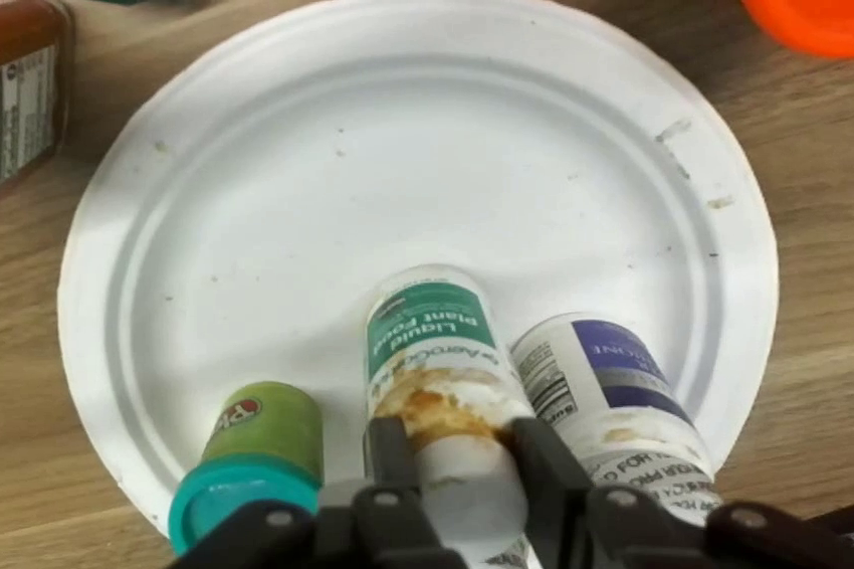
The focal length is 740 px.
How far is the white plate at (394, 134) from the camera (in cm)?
21.0
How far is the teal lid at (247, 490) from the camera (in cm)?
22.1
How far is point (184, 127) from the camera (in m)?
0.194
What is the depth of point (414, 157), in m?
0.214
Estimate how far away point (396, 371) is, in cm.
18.2
